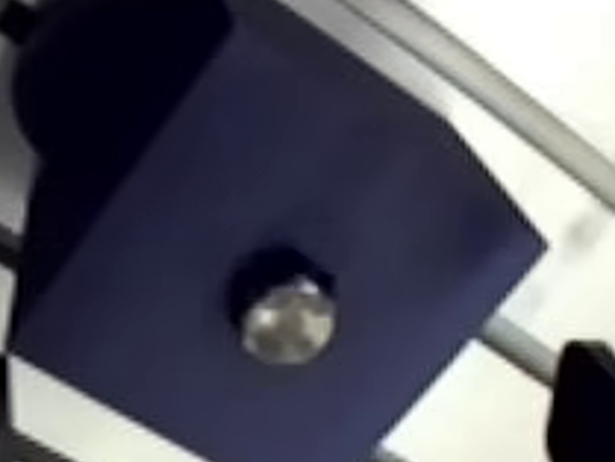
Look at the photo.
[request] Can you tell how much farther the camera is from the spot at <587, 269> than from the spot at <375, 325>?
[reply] 3.4 inches.
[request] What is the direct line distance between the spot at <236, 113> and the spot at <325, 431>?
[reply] 2.7 inches.
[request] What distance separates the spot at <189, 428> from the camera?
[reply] 8.5 inches.
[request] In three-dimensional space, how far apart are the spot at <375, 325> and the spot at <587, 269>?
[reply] 4.2 inches.
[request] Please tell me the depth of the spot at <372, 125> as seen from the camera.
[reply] 7.7 inches.
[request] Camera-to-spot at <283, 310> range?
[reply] 7.8 inches.
